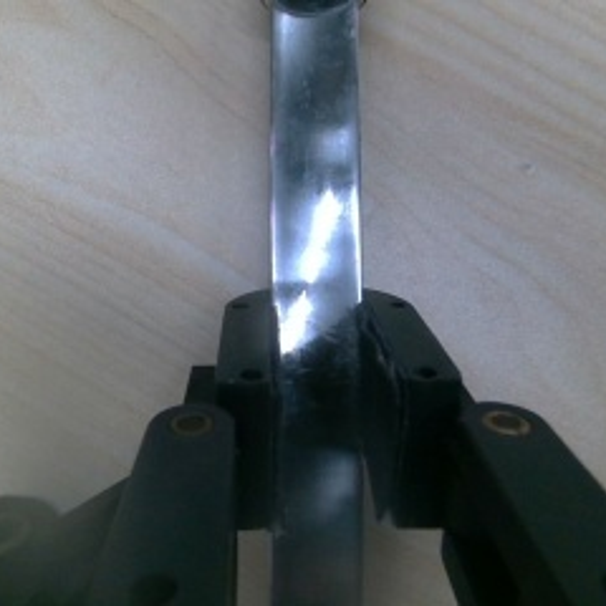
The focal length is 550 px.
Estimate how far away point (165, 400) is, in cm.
11.3
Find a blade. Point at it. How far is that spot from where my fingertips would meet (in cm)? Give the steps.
Where the fingertips would meet: pixel (307, 334), depth ~ 11.2 cm
Blade: pixel (321, 183), depth ~ 8.5 cm
Forward = object depth - fingertip depth = 8.5 - 11.2 = -2.7 cm
Right of the fingertips ~ 0.0 cm
Down from the fingertips ~ -2.5 cm
Total distance = sqrt(forward**2 + right**2 + down**2) = sqrt((-2.7)**2 + 0.0**2 + (-2.5)**2) = 3.7 cm
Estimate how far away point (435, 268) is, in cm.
11.4
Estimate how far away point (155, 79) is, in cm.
11.8
